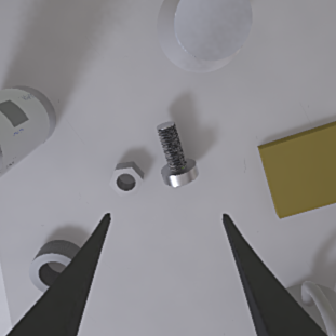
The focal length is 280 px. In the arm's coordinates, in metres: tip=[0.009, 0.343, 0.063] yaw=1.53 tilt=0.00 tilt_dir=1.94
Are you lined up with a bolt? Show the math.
Bolt: pixel (175, 158)
Where the gripper would land: (165, 141)
Error right in the picture ≈ 0.008 m
Error up in the picture ≈ -0.014 m
Picture right, in the arm's axes = (cos(yaw), sin(yaw)) = (cos(1.53), sin(1.53)) = (0.041, 0.999)
Picture up, in the arm's axes = (-sin(yaw), cos(yaw)) = (-0.999, 0.041)
Move = error right × picture right + error up × picture up = 0.008 × (0.041, 0.999) + (-0.014) × (-0.999, 0.041) = (0.014, 0.007) m
Target = tip + move = (0.009, 0.343) + (0.014, 0.007) = (0.023, 0.350) m
Distance to move = √(0.014² + 0.007²) = 0.016 m
Lined up (within 0.02 m)? 0.016 < 0.02, so yes
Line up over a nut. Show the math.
Nut: pixel (123, 186)
Where the gripper would land: (165, 141)
Error right in the picture ≈ -0.038 m
Error up in the picture ≈ -0.047 m
Picture right, in the arm's axes = (cos(yaw), sin(yaw)) = (cos(1.53), sin(1.53)) = (0.041, 0.999)
Picture up, in the arm's axes = (-sin(yaw), cos(yaw)) = (-0.999, 0.041)
Move = error right × picture right + error up × picture up = -0.038 × (0.041, 0.999) + (-0.047) × (-0.999, 0.041) = (0.045, -0.040) m
Target = tip + move = (0.009, 0.343) + (0.045, -0.040) = (0.054, 0.303) m
Distance to move = √(0.045² + (-0.040)²) = 0.060 m
Lined up already (within 0.02 m)? 0.060 ≥ 0.02, so no
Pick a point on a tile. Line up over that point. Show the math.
Tile: pixel (310, 169)
Where the gripper would land: (165, 141)
Error right in the picture ≈ 0.122 m
Error up in the picture ≈ -0.029 m
Picture right, in the arm's axes = (cos(yaw), sin(yaw)) = (cos(1.53), sin(1.53)) = (0.041, 0.999)
Picture up, in the arm's axes = (-sin(yaw), cos(yaw)) = (-0.999, 0.041)
Move = error right × picture right + error up × picture up = 0.122 × (0.041, 0.999) + (-0.029) × (-0.999, 0.041) = (0.034, 0.121) m
Target = tip + move = (0.009, 0.343) + (0.034, 0.121) = (0.043, 0.464) m
Distance to move = √(0.034² + 0.121²) = 0.126 m
Lined up already (within 0.02 m)? 0.126 ≥ 0.02, so no
